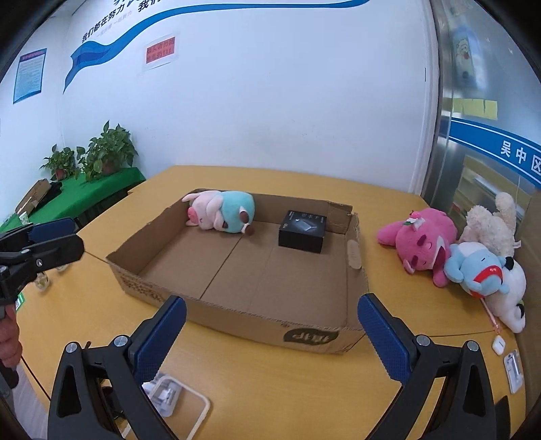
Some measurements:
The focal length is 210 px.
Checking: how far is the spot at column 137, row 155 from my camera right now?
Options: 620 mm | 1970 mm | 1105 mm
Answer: 1105 mm
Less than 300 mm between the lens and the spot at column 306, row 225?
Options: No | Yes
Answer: No
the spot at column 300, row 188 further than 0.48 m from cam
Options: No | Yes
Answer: Yes
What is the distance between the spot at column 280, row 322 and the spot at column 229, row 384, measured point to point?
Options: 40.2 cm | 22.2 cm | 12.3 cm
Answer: 12.3 cm
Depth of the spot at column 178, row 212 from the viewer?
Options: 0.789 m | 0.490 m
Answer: 0.490 m
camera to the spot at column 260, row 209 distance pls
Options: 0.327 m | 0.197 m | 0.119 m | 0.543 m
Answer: 0.543 m
